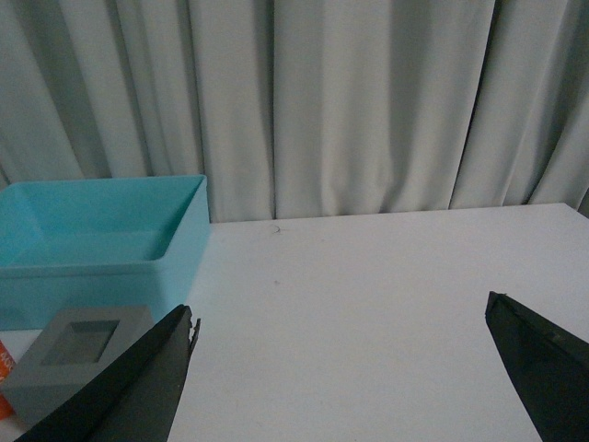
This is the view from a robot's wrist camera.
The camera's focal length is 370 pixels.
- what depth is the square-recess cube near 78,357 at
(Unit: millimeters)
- Around 335 mm
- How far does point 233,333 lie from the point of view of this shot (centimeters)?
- Around 44.1 cm
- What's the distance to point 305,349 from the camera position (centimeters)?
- Around 41.9 cm
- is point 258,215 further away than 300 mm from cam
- Yes
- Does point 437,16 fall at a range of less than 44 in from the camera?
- Yes
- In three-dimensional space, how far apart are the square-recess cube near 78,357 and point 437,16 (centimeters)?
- Around 57.8 cm
